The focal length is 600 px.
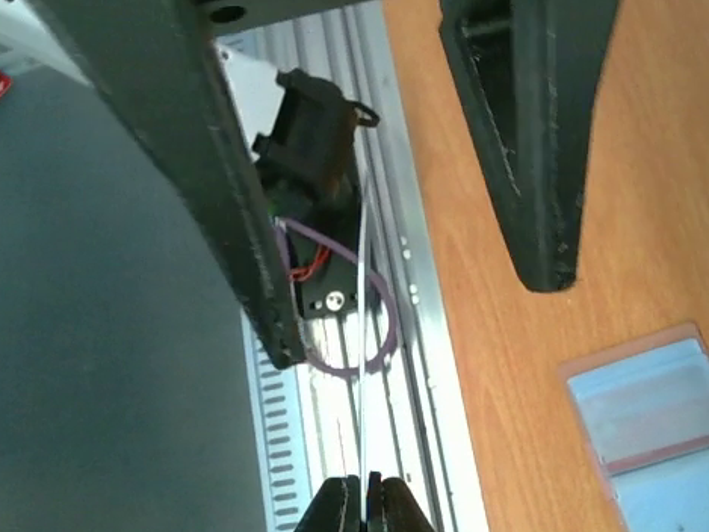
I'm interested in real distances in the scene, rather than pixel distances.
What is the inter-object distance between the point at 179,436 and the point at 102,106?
0.357m

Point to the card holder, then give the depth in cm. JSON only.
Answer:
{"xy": [673, 458], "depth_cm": 39.9}

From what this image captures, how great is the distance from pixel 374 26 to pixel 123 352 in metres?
0.387

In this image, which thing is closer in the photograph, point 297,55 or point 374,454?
point 374,454

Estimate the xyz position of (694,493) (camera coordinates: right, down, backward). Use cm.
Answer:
(23.0, 15.4, -38.9)

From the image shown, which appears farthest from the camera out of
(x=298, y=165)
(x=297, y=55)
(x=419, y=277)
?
(x=297, y=55)

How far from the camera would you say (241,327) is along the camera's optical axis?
1.684ft

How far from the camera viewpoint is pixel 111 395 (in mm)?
524

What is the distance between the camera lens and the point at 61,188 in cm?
61.0

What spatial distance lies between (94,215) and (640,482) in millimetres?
531

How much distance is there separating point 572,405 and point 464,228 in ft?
0.535

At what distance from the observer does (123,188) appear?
590mm

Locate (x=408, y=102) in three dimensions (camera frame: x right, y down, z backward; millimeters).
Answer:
(49, -148, -545)

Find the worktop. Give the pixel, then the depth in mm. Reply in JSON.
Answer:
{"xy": [697, 163], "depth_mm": 464}

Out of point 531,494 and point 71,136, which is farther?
point 71,136

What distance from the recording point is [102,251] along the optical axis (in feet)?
1.882

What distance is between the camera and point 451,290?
481mm

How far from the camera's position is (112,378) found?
1.736ft

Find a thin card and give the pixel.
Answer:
(362, 519)

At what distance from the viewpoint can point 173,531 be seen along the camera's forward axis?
0.472 m
